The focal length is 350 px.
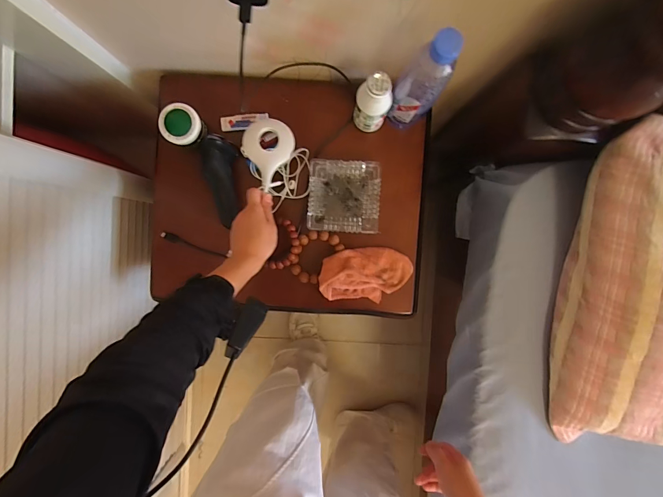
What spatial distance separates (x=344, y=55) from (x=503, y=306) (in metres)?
0.465

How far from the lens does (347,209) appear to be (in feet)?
1.958

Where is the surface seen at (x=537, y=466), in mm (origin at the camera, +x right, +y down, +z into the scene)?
(353, 374, 597)

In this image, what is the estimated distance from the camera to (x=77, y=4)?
0.441m

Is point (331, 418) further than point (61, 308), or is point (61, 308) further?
point (331, 418)

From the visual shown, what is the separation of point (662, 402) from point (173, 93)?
0.902m

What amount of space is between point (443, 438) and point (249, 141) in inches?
25.54

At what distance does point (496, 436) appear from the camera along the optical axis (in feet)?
1.913

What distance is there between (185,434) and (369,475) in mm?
578

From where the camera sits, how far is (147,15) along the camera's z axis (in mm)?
459

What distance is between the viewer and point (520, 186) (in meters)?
0.548

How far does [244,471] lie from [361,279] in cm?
31.5

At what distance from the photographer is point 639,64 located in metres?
0.326

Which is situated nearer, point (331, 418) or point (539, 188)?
point (539, 188)

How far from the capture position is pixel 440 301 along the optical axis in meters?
0.876

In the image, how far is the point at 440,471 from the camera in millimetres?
463

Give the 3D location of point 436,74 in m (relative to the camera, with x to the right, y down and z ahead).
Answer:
(0.123, -0.204, 0.408)

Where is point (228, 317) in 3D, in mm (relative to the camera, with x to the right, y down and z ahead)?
(-113, 76, 385)

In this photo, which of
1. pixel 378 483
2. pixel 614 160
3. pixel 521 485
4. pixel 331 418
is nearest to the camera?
pixel 614 160

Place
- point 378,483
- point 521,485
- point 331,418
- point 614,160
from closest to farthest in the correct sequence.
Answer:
point 614,160 → point 521,485 → point 378,483 → point 331,418

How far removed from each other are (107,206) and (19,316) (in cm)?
22.9

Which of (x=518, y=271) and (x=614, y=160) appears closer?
(x=614, y=160)

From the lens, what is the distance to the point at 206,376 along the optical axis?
3.638 ft
